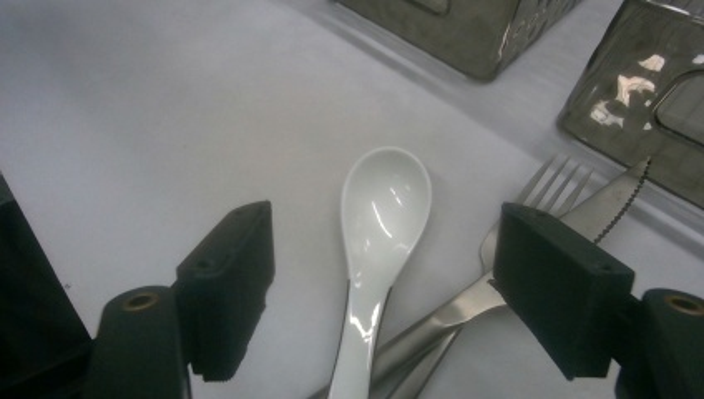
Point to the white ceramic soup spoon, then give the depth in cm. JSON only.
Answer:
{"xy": [377, 241], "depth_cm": 17.9}

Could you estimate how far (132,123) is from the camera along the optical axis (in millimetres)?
231

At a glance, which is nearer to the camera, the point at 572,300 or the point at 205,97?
the point at 572,300

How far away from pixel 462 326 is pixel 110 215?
0.191 metres

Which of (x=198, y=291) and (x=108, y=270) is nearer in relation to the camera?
(x=198, y=291)

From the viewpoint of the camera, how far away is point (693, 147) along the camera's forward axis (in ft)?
0.507

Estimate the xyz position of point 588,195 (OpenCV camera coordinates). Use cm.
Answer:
(12.0, -0.2, 18.1)

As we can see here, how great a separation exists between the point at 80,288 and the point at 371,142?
6.63 inches

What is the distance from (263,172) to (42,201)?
0.426 ft

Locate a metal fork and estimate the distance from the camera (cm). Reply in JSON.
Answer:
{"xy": [552, 200], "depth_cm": 18.1}

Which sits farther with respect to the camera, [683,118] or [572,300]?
[683,118]

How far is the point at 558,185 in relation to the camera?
0.185 meters

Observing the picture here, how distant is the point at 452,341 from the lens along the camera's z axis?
0.146 metres

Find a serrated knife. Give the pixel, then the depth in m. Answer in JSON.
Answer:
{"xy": [613, 195], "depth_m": 0.164}

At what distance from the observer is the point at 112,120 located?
0.234 metres

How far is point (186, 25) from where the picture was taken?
27.8 cm

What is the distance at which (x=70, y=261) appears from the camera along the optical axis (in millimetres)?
186

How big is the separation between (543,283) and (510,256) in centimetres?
1.3

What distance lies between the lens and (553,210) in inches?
7.03

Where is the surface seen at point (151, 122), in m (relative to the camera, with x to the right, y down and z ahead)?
(-0.128, -0.050, 0.231)
